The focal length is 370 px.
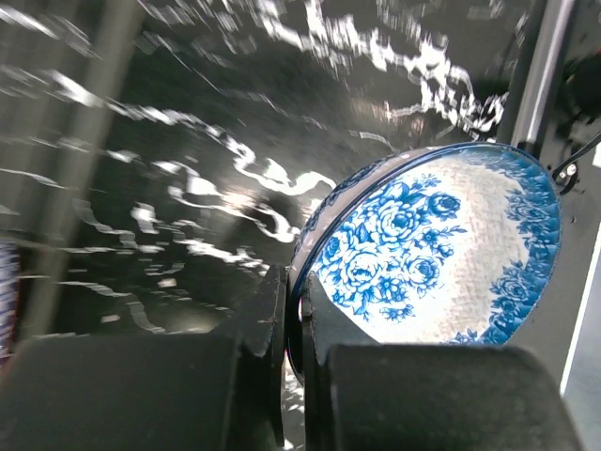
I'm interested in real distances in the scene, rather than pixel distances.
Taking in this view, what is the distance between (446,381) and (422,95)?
0.350m

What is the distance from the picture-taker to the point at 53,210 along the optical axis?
0.265 m

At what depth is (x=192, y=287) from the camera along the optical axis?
11.51 inches

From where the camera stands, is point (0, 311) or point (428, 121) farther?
point (428, 121)

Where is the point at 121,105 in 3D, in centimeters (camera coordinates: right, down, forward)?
(-13.6, -9.3, 27.5)

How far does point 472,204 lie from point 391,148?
0.198 meters

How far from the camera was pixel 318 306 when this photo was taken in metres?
0.101

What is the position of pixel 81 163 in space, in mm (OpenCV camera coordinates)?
(-164, -49, 269)

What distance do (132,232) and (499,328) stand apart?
0.251 meters

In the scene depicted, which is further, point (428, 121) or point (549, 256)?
point (428, 121)

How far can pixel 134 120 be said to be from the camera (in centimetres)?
27.8

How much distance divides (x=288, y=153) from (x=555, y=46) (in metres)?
0.309

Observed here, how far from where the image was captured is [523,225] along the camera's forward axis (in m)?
0.146

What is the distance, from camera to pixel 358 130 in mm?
325

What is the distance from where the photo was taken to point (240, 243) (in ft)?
0.988

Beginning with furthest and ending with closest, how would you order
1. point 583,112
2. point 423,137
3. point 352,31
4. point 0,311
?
point 583,112 → point 423,137 → point 352,31 → point 0,311

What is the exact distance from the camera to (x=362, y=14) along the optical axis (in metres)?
0.322

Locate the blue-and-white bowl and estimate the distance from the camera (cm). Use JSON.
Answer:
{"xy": [432, 254], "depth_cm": 15.6}
